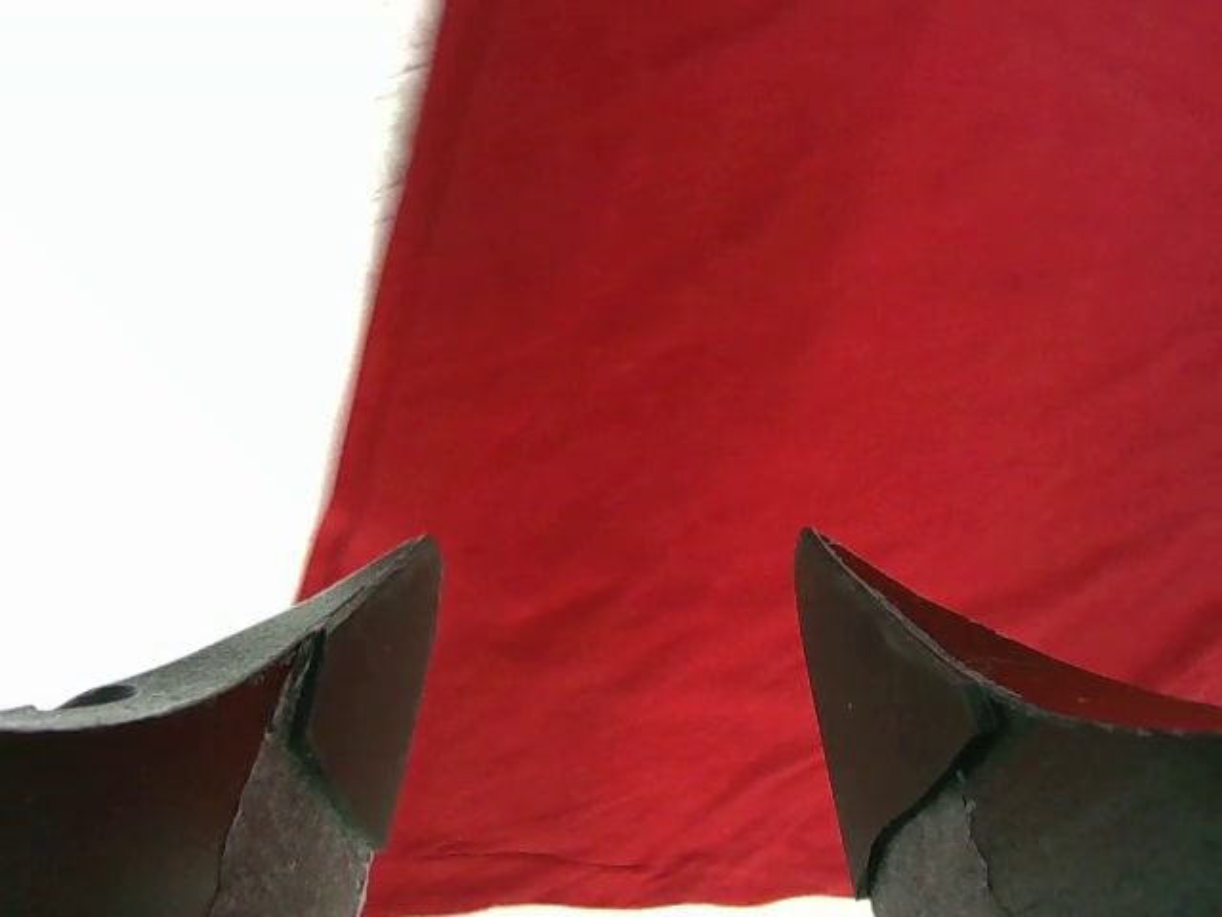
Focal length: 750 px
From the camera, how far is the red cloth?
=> About 0.237m
